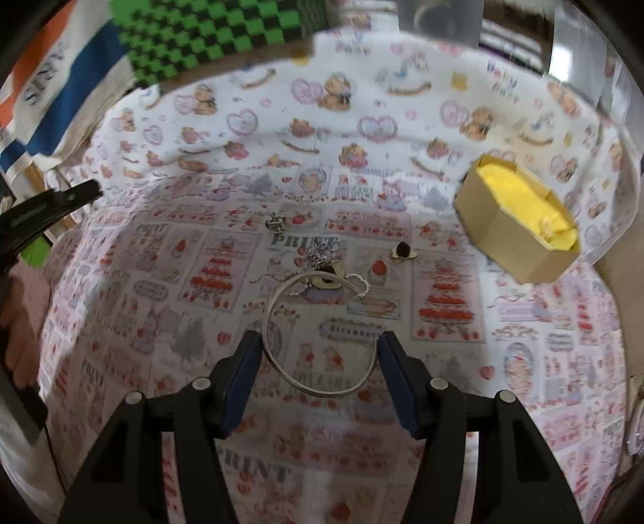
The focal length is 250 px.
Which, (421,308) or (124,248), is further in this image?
(124,248)

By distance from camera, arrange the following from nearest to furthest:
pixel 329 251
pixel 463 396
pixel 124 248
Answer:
pixel 463 396, pixel 329 251, pixel 124 248

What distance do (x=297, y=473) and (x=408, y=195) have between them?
0.23 meters

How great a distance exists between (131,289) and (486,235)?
0.981 feet

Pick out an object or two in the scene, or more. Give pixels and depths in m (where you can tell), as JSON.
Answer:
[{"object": "silver bangle", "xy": [318, 335]}, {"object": "separate silver charm", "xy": [276, 221], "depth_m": 0.202}, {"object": "hexagonal cardboard box", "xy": [511, 238], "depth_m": 0.129}, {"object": "dark round earring", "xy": [403, 251], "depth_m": 0.174}]

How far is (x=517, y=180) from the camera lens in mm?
171

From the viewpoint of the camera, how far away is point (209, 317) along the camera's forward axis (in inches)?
6.39

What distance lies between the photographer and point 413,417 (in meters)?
0.06

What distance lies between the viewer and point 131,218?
0.24m

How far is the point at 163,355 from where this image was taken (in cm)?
14.6

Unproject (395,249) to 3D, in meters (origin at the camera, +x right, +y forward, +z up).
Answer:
(0.057, 0.178, 0.017)

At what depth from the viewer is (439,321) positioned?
0.14m

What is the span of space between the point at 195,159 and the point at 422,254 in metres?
0.28

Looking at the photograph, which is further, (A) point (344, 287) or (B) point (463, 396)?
(A) point (344, 287)

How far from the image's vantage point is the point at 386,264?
0.564 ft

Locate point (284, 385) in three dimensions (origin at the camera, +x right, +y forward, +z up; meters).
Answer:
(-0.021, 0.133, -0.067)

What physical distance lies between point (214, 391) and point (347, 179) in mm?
209

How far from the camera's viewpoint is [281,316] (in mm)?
159
